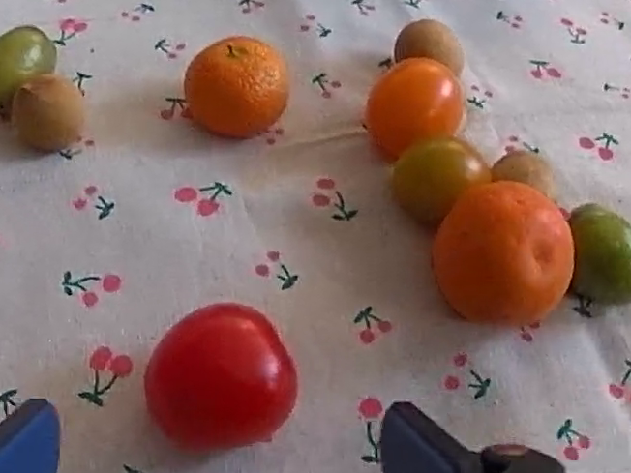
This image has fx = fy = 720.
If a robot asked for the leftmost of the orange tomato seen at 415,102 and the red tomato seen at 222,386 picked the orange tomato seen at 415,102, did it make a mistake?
yes
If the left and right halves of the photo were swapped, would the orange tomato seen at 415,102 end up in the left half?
yes
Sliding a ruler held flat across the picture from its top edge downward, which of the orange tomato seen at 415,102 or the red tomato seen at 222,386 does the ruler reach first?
the orange tomato
